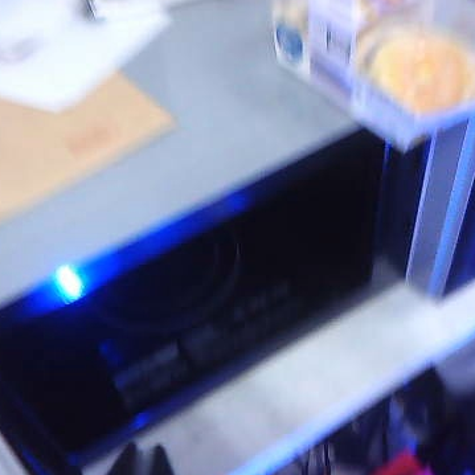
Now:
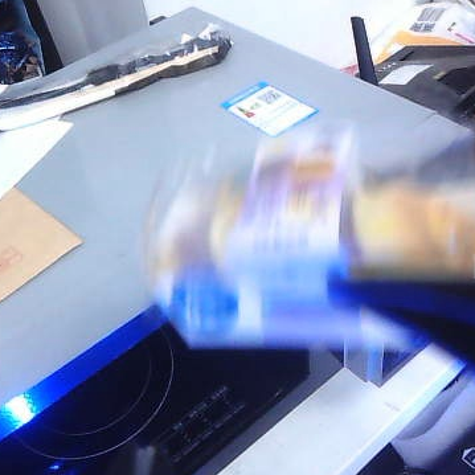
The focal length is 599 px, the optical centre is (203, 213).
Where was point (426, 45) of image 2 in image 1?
out of view
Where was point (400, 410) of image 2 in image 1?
[452, 332]
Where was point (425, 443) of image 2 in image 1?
[470, 374]
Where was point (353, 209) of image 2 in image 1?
moved
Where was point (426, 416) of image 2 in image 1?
[473, 349]
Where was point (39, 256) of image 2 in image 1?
[135, 133]
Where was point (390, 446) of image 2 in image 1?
[434, 371]
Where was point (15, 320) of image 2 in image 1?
[112, 186]
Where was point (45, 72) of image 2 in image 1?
out of view
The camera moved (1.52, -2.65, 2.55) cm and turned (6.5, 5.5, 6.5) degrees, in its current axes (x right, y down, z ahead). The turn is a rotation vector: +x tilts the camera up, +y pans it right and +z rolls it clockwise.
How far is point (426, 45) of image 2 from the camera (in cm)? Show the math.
Same point in image 1: out of view, so can't triangulate
Depth ≈ 91.1 cm
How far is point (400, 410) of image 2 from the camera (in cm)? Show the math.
Same point in image 1: (452, 332)
Lens distortion: small
With the camera's turn undone = (452, 332) rotated by (-6.5, -5.5, -6.5) degrees = (408, 373)
Shift in y = 373 − 410 = -37 px
Pixels from centre = 373 − 213 = 160 px
Depth = (focal length × move down − pixels from centre × move ahead) ÷ shift = (599 × (-2.65) − 160 × 2.55) ÷ (-37) = (-1587.35 − 408) ÷ (-37) = -1995.35 ÷ (-37) = 53.9 cm
